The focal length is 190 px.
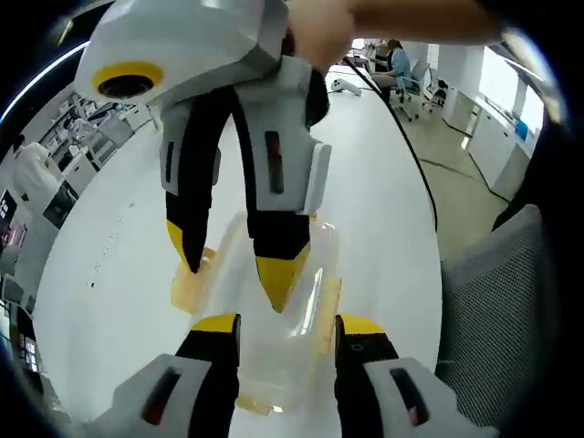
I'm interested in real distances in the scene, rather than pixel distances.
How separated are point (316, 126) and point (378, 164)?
7.64 inches

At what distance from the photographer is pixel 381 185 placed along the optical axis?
0.300 m

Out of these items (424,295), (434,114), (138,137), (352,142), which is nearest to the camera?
(424,295)

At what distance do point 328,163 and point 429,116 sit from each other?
12.723ft

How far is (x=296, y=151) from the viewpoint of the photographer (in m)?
0.071

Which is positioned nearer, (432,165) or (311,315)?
(311,315)

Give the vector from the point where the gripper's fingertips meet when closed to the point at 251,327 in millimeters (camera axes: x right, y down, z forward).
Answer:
(-40, 63, 70)

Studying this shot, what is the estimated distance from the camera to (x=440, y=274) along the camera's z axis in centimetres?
20.1

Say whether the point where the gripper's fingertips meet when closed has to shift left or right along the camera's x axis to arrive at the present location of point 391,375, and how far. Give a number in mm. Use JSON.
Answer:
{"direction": "right", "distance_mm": 37}

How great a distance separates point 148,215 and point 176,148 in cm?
30.7

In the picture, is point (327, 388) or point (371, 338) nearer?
point (371, 338)

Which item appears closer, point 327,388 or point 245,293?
point 327,388

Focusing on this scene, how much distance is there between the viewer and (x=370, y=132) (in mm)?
405

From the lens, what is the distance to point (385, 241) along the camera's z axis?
0.240 m

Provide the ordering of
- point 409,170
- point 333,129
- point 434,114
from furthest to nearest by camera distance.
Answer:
point 434,114
point 333,129
point 409,170

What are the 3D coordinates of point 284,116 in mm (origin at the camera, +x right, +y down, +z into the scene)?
(-2, -43, 67)

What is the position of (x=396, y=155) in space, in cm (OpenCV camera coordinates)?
(23.0, -15.1, 34.8)

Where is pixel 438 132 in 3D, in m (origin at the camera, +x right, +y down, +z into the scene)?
(2.250, -1.403, 1.994)

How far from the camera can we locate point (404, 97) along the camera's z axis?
2491 millimetres

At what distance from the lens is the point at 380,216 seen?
0.264 m

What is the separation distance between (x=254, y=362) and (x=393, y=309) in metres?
0.170

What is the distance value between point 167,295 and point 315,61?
0.967ft

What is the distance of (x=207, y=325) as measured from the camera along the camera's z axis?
0.088 metres

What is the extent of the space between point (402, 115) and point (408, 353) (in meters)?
3.281

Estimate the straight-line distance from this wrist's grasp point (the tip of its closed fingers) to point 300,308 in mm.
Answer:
91

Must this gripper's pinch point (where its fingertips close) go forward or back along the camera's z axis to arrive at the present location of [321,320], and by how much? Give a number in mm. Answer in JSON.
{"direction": "forward", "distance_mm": 68}

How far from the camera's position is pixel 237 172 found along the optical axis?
13.69 inches
